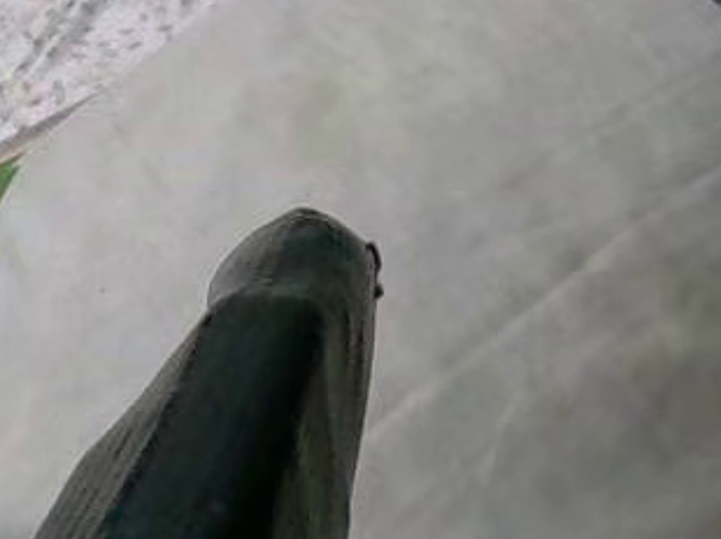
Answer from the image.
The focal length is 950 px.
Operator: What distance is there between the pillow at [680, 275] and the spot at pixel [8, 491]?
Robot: Somewhere around 18.2 centimeters.
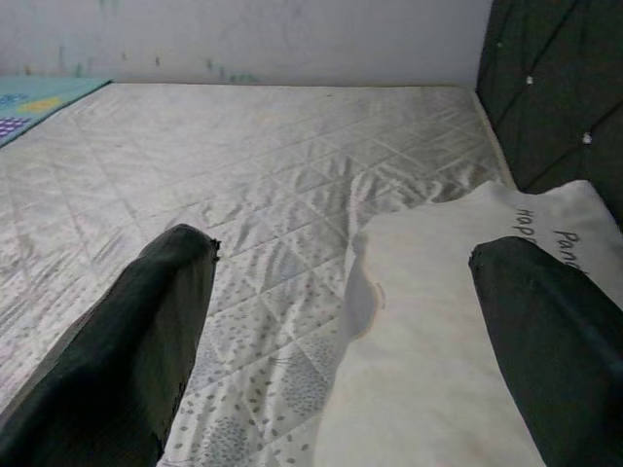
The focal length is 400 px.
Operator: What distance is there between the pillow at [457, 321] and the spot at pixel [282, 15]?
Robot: Somewhere around 108.1 centimeters.
